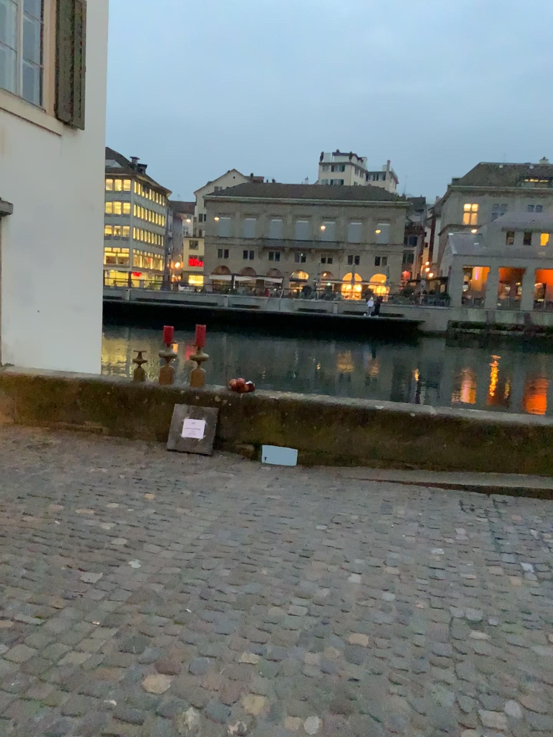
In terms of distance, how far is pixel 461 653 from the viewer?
2473 millimetres

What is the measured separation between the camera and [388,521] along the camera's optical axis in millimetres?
4109

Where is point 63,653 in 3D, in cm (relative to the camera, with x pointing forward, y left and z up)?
(233, 81, -112)

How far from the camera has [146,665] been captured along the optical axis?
225 cm

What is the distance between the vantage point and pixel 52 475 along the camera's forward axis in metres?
4.67

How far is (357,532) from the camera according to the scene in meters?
3.85

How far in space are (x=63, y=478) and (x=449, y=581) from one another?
290cm

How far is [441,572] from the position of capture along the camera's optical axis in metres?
3.27

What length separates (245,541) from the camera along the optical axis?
11.8 feet

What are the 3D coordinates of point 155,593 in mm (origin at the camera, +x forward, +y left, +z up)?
(2865, 563, -1094)

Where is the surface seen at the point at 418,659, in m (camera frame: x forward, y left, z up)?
(2.41, -0.56, -1.18)

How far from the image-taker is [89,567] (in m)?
3.12

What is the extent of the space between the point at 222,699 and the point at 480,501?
3330 mm

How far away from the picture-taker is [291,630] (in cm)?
258

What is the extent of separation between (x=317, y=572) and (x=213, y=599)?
24.5 inches
